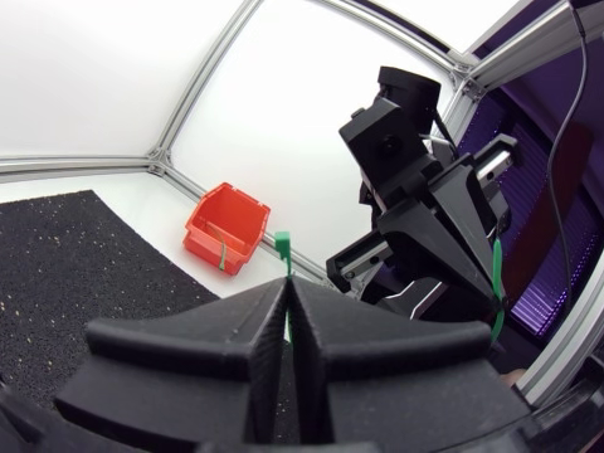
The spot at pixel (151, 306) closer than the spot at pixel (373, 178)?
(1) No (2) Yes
(1)

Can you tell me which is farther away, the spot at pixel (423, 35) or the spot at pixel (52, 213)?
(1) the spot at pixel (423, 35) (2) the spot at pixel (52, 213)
(1)

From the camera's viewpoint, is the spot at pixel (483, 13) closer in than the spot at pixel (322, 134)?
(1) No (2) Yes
(2)

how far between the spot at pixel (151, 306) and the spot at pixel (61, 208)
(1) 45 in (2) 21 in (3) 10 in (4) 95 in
(3)

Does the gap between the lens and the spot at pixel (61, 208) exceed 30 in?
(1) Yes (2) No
(2)

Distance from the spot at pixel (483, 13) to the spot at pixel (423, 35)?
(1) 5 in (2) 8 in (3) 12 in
(3)

